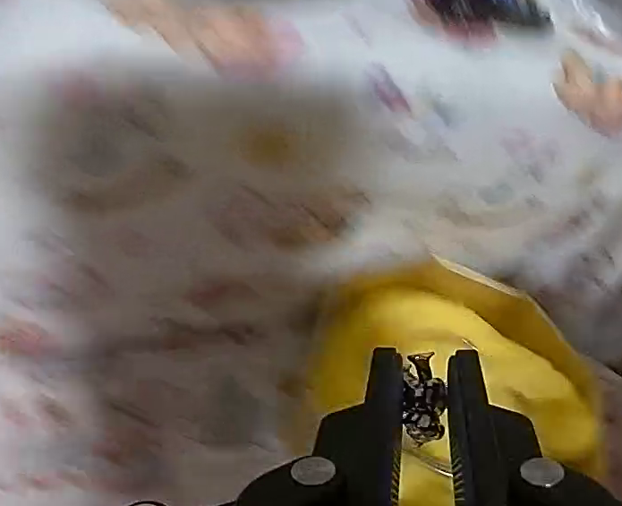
Query: hey which is further back, the spot at (316, 356) or the spot at (434, 295)
Result: The spot at (434, 295)
Query: Less than 40 centimetres between the lens and the spot at (515, 346)? Write 1 for yes and 0 for no.
Result: 1
Query: How far is the spot at (462, 344) from me, looking through this camera?
Result: About 22.5 centimetres
